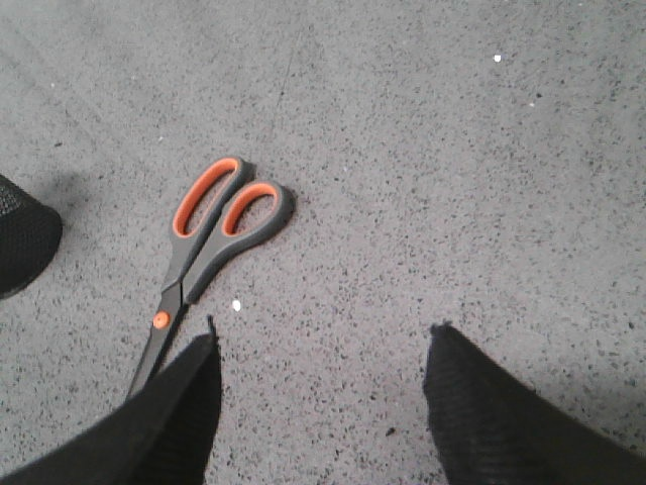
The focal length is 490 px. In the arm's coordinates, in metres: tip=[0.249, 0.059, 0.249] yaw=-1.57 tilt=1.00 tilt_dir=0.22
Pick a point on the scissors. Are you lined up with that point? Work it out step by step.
Scissors: at (203, 250)
Going straight down, the gripper lands at: (426, 461)
Error right in the picture ≈ -0.118 m
Error up in the picture ≈ 0.127 m
Picture right, in the arm's axes = (cos(yaw), sin(yaw)) = (cos(-1.57), sin(-1.57)) = (0.001, -1.000)
Picture up, in the arm's axes = (-sin(yaw), cos(yaw)) = (1.000, 0.001)
Move = error right · picture right + error up · picture up = -0.118 · (0.001, -1.000) + 0.127 · (1.000, 0.001) = (0.127, 0.118) m
Target = tip + move = (0.249, 0.059) + (0.127, 0.118) = (0.376, 0.177) m
Distance to move = √(0.127² + 0.118²) = 0.173 m
Lined up (within 0.02 m)? 0.173 ≥ 0.02, so no
